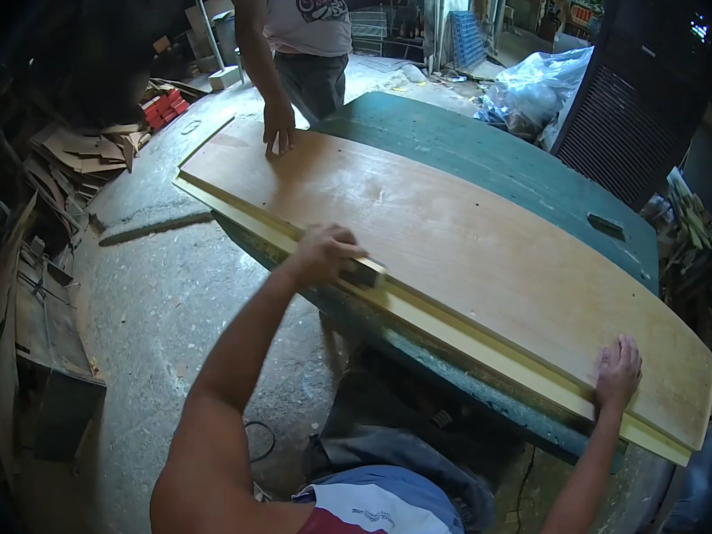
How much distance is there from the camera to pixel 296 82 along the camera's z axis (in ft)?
2.79

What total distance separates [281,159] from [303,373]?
2.781 feet

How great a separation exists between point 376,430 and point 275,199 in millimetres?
559

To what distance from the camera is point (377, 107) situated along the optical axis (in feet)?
2.94

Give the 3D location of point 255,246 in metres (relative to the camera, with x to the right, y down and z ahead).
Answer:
(-0.239, -0.051, 0.631)

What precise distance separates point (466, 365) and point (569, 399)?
229 millimetres

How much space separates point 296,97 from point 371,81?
1765 millimetres

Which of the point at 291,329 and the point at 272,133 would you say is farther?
the point at 291,329

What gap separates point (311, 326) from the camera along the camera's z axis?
47.81 inches

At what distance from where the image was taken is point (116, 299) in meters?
1.44

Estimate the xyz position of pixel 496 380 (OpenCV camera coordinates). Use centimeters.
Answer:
(24.9, 20.0, 41.7)

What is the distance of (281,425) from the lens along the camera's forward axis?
993 millimetres

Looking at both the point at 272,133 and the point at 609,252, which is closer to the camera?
the point at 609,252

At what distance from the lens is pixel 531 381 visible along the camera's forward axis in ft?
1.28

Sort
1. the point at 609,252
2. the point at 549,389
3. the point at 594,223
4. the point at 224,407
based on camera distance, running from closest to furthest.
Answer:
the point at 224,407 → the point at 549,389 → the point at 609,252 → the point at 594,223

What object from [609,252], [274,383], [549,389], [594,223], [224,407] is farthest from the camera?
[274,383]

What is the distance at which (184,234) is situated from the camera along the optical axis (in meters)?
1.63

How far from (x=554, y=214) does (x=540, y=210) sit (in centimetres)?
4.6

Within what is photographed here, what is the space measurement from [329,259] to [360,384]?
31.1 centimetres

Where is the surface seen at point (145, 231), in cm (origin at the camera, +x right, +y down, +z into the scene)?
(-155.9, -28.4, 160.6)

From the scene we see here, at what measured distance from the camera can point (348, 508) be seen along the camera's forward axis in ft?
0.69

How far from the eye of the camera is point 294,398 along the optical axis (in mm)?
1051

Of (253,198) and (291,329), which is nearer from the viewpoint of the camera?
(253,198)
